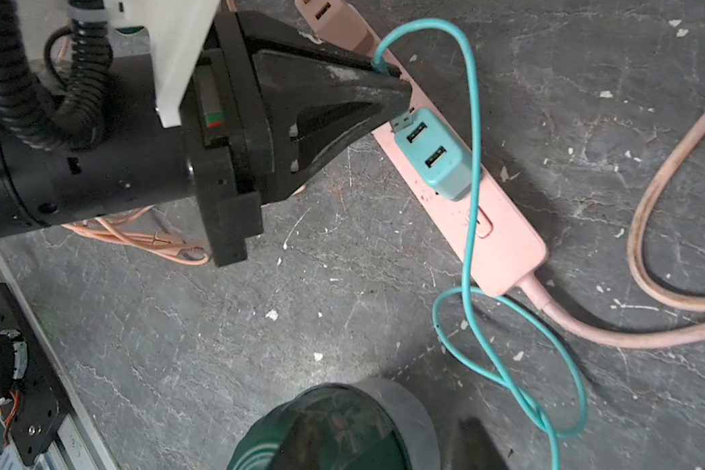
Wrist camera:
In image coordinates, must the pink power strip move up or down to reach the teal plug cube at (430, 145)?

Up

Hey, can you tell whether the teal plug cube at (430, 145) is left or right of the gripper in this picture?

Right

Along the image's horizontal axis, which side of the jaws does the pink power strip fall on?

Right

